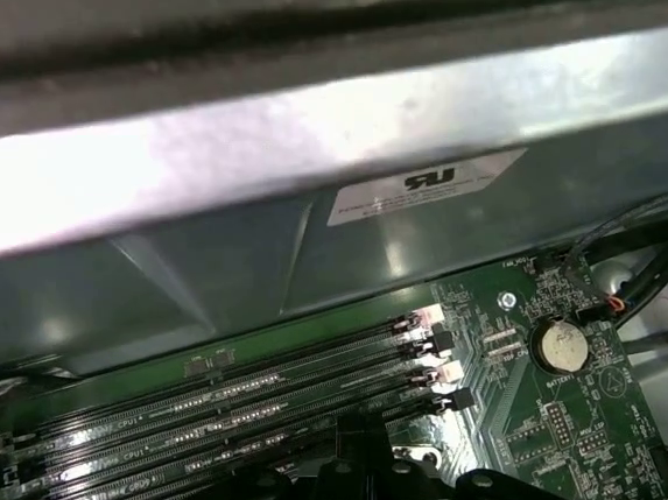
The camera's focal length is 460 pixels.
- 3D dist pixel [638, 375] to pixel [293, 408] (inches): 6.2
- pixel [361, 307] depth value (inches): 7.0
- pixel [638, 375] to pixel [565, 224] depth separation (inches): 1.7
- distance from pixel [565, 224] to pixel [361, 307] (inches): 3.1
- camera range gap pixel [313, 459] over pixel [262, 479] (inches): 2.3
